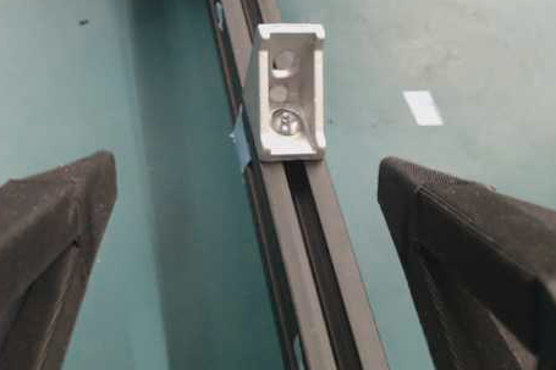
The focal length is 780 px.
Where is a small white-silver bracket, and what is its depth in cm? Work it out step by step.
Location: (284, 84)
Endpoints: (284, 23), (285, 159)
Size in the image = √((285 - 284)² + (159 - 23)²) = 136 px
Real size ≈ 3.7 cm
Distance from the camera = focal length × real size / size in the image = 780 × 3.7 / 136 = 21.2 cm
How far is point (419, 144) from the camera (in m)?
0.280
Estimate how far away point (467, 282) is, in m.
0.115
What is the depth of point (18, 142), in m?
0.258
